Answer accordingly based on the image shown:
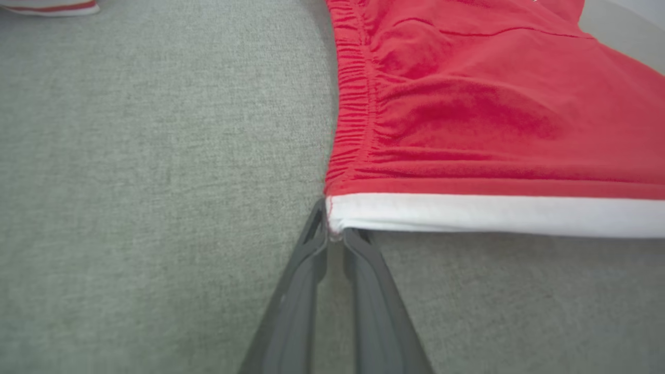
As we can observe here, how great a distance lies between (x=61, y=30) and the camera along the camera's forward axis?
135mm

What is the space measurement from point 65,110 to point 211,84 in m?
0.063

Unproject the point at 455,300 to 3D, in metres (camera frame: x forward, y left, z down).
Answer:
(0.094, -0.047, 0.045)

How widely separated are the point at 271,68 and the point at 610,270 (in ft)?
0.626

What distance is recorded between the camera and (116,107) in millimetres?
110

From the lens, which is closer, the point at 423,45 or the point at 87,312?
the point at 87,312

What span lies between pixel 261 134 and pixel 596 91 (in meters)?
0.204

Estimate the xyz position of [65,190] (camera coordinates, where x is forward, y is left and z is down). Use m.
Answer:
(0.091, 0.099, 0.004)

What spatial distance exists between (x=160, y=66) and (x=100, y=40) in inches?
1.77

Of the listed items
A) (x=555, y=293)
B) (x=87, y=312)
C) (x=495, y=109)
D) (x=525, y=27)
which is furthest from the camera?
(x=525, y=27)

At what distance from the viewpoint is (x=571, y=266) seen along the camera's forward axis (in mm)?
107

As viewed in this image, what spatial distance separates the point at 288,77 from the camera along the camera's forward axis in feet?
0.428

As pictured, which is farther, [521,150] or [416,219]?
[521,150]

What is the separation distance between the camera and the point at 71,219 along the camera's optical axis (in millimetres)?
86

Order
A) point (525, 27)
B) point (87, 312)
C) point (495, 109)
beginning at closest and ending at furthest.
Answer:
point (87, 312), point (495, 109), point (525, 27)

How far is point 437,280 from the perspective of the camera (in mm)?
97

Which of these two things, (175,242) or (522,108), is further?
(522,108)

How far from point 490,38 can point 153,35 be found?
20.3 cm

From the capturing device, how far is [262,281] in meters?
0.088

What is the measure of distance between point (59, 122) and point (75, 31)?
0.073 m

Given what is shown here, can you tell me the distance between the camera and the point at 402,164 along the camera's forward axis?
0.105 m

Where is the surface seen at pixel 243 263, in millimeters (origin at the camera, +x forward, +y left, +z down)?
(90, 31, 29)

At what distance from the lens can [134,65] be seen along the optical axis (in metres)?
0.124
